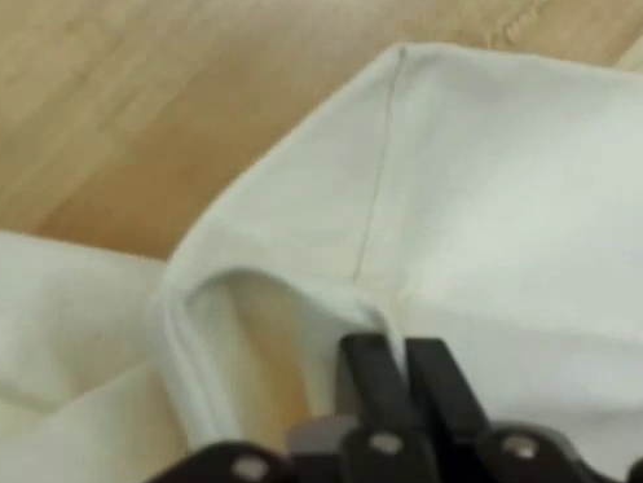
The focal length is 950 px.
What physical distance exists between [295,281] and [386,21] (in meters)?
0.09

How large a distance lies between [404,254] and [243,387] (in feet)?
0.14

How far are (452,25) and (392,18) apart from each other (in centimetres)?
1.7

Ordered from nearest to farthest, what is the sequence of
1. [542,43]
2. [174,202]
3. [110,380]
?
[110,380] < [174,202] < [542,43]

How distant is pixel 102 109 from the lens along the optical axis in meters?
0.22

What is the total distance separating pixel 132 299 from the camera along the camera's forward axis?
20.4 cm

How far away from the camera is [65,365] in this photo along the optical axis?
0.20 meters

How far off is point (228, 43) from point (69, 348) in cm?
8.2

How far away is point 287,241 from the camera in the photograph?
190 mm

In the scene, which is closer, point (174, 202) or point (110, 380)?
point (110, 380)

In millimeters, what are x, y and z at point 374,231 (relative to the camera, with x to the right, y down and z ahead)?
(11, -2, 197)

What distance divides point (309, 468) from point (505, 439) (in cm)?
2.7

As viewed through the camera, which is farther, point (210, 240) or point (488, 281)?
point (488, 281)

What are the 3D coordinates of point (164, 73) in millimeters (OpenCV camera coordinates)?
(-37, -39, 222)

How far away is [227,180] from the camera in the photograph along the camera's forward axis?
0.757ft

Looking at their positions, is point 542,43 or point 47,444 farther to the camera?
point 542,43

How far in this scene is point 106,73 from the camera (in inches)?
8.51

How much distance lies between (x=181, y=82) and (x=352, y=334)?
3.39 inches

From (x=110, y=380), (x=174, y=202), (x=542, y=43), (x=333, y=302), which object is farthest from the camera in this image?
(x=542, y=43)

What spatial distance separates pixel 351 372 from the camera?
156 mm

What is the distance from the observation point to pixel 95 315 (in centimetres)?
20.1

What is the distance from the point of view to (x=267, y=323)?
7.37 inches

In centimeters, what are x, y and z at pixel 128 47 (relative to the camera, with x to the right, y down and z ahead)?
(-4.4, -4.4, 21.7)
